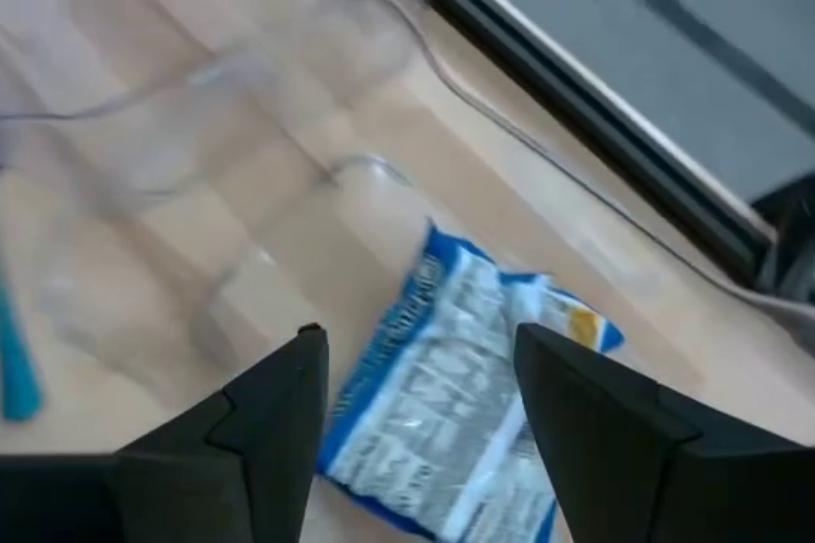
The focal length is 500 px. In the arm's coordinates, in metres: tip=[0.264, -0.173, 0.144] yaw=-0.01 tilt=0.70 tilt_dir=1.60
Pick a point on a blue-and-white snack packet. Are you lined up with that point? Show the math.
Blue-and-white snack packet: at (473, 395)
Where the gripper would land if it went straight down: (419, 396)
Offset right in the image ≈ 0.023 m
Offset up in the image ≈ 0.000 m
Image right, in the arm's axes = (cos(yaw), sin(yaw)) = (cos(-0.01), sin(-0.01)) = (1.000, -0.010)
Image up, in the arm's axes = (-sin(yaw), cos(yaw)) = (0.010, 1.000)
Move = offset right × image right + offset up × image up = 0.023 × (1.000, -0.010) + 0.000 × (0.010, 1.000) = (0.023, 0.000) m
Goal = tip + move = (0.264, -0.173) + (0.023, 0.000) = (0.287, -0.173) m
Length of the move = √(0.023² + 0.000²) = 0.023 m
Lined up (within 0.02 m)? 0.023 ≥ 0.02, so no
